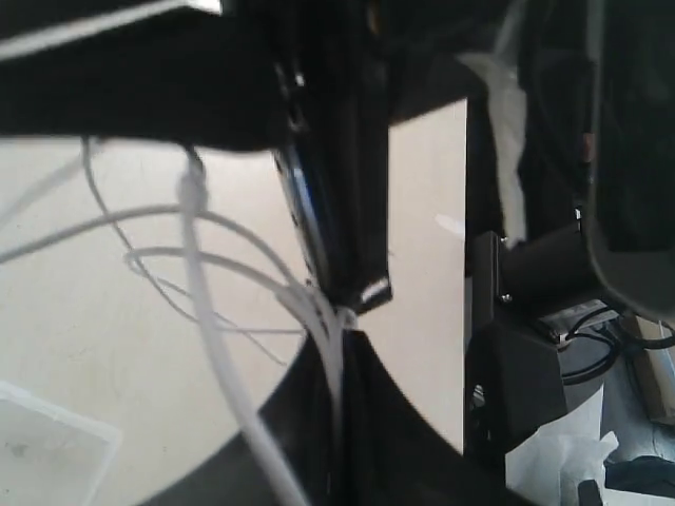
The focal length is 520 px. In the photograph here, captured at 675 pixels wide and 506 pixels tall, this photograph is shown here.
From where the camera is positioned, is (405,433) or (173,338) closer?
(405,433)

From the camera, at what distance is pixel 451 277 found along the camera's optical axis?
1.612 feet

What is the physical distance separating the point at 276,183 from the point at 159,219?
0.347ft

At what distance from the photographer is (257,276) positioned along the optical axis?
351mm

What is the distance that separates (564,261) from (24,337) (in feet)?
1.327

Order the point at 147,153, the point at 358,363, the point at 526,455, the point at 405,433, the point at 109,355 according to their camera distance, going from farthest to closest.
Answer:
the point at 526,455, the point at 147,153, the point at 109,355, the point at 358,363, the point at 405,433

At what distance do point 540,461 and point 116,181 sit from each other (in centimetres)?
45.9

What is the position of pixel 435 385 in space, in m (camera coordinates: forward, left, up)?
(0.412, -0.079, -0.123)

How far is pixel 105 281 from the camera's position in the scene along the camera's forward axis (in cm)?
28.6

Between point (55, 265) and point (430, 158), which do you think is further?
point (430, 158)

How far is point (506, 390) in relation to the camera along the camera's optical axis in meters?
0.476

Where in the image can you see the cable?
(198, 265)

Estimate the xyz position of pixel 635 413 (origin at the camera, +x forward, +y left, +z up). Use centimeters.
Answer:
(221.1, -126.5, -77.6)

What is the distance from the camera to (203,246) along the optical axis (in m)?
0.336

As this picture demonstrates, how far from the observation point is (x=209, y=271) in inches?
12.99

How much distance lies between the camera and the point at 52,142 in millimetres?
304

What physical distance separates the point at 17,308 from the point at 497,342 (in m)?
0.374

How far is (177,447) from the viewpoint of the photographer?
271 millimetres
